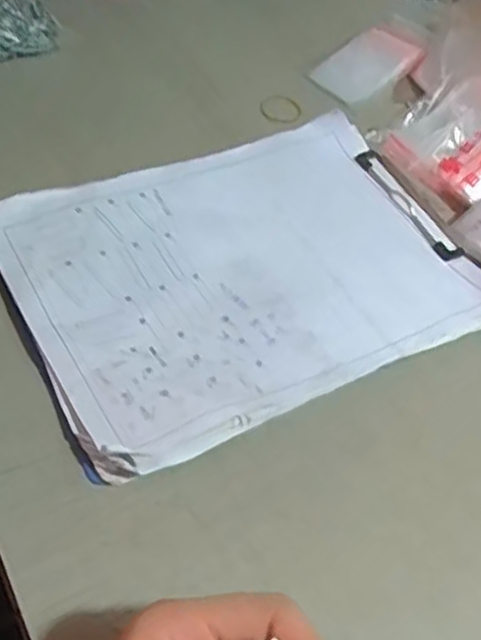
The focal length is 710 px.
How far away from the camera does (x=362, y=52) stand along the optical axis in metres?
0.637

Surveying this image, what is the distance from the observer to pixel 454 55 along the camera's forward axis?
1.976ft

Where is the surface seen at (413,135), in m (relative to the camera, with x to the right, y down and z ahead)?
(0.134, -0.143, 0.576)

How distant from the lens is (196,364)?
16.43 inches

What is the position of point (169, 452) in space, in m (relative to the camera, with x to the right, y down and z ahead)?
(-0.039, 0.073, 0.382)

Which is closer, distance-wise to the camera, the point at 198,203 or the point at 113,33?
the point at 198,203

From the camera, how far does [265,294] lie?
1.520 feet

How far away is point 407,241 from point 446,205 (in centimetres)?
5.5

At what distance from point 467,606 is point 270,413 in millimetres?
144

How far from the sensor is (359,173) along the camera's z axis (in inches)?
21.42

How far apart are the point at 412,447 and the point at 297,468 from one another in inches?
2.88

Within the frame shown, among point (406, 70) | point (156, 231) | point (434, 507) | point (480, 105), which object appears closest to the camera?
point (434, 507)

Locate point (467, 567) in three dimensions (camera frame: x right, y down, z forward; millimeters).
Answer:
(122, 134, 387)

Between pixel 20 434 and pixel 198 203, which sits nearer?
pixel 20 434

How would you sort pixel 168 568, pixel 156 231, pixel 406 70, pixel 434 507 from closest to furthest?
pixel 168 568
pixel 434 507
pixel 156 231
pixel 406 70

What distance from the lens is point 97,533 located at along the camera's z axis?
364mm

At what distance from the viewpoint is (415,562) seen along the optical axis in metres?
0.386

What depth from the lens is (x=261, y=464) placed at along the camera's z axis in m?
0.399

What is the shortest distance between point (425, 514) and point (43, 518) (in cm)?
21.3

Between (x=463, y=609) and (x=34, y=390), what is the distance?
26.5cm

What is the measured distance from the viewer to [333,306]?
0.462 metres

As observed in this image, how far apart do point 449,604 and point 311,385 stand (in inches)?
5.47

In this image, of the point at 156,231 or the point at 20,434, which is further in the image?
the point at 156,231
